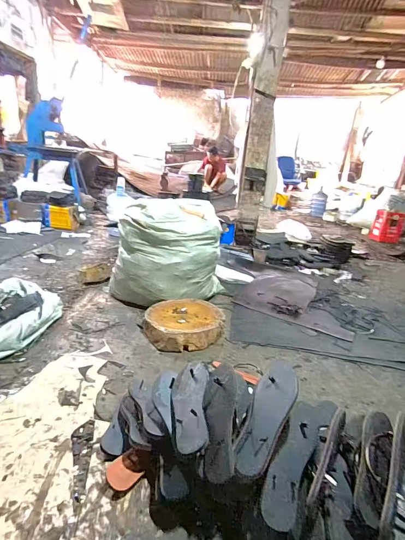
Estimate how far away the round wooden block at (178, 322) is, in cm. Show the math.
Edge pixels: (142, 329), (225, 322)
Actual size ≈ 39.7 cm
Size in pixels = √((225 - 142)² + (329 - 322)²) = 83 px
Focal length ≈ 300 px
Depth = focal length × actual size / size in pixels = 300 × 39.7 / 83 = 143.5 cm
